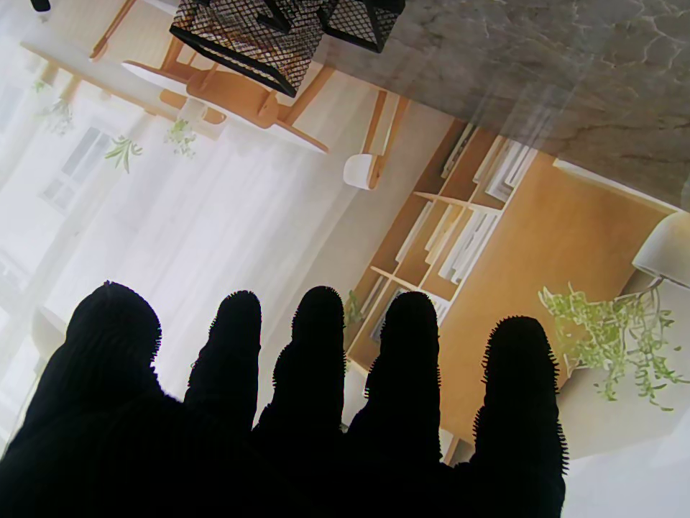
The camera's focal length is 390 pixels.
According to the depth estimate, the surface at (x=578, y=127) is 392 mm from the camera.
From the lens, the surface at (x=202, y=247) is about 545 mm away.
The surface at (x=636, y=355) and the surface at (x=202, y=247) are 552 mm apart.
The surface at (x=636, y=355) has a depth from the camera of 481 mm.
